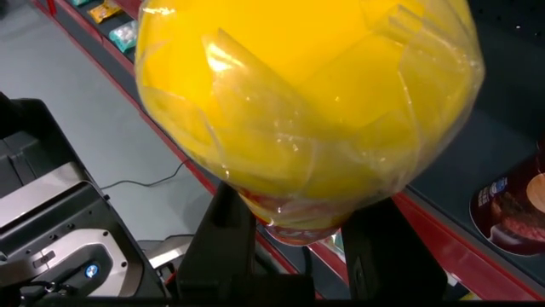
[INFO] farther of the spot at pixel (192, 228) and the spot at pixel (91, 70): the spot at pixel (91, 70)
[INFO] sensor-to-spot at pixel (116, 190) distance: 131 cm
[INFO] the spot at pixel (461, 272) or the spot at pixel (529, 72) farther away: the spot at pixel (529, 72)
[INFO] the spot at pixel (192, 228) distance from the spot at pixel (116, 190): 43 cm
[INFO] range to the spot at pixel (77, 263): 41 cm
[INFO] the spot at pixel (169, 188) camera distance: 128 cm
